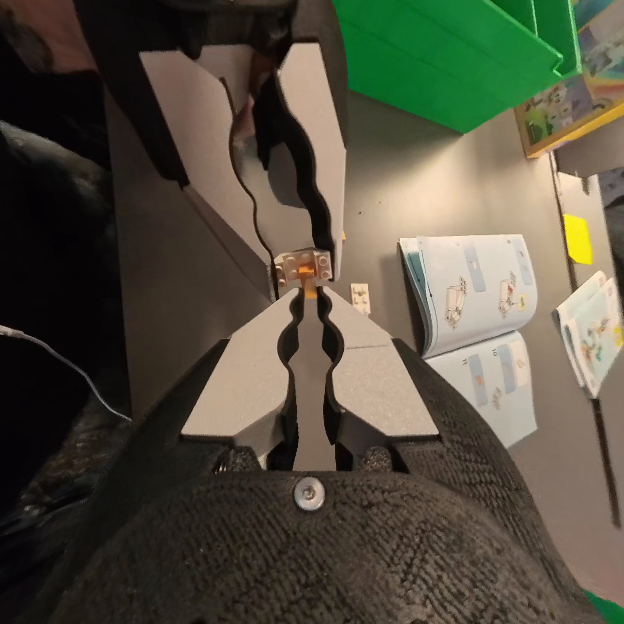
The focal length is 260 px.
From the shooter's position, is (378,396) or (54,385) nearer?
(378,396)

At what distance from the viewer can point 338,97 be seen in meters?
0.118

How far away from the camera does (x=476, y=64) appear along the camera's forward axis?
22.7 cm

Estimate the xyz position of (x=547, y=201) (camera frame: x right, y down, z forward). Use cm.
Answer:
(36.3, -17.0, 40.3)

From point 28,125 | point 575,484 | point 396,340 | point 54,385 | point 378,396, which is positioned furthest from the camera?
point 575,484

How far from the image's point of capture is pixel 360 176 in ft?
0.819

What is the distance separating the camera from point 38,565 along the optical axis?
0.756ft

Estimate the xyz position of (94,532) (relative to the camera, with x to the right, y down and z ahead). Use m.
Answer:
(-0.040, 0.041, 0.048)

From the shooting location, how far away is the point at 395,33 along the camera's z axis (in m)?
0.198

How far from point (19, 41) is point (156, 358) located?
6.93 inches

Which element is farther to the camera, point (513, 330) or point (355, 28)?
point (513, 330)

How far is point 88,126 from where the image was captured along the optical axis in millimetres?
181

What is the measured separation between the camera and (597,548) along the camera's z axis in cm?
36.2

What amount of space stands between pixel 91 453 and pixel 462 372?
0.394 meters

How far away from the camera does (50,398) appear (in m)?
0.211

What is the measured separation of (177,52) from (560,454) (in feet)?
1.752

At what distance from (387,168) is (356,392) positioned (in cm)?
26.3
